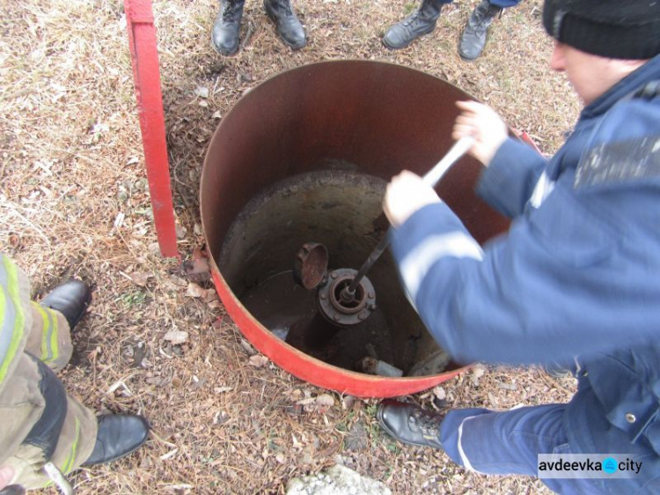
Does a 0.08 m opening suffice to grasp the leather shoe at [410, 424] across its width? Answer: no
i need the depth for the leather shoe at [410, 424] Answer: Roughly 1.95 m.
